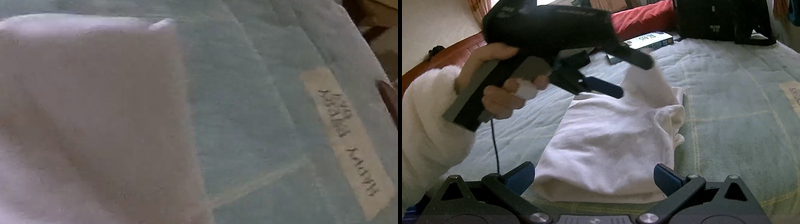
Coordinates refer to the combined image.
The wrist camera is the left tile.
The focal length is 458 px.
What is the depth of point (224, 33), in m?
0.402
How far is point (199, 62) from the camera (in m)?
0.360
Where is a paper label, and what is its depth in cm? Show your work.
Position in the image: (346, 142)
Edges: (316, 69), (382, 210)
Size in pixels = √((382 - 316)² + (210 - 69)²) = 156 px
Actual size ≈ 16.5 cm
Depth = focal length · actual size / size in pixels = 458 · 16.5 / 156 = 48.4 cm
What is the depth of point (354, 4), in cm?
109.7
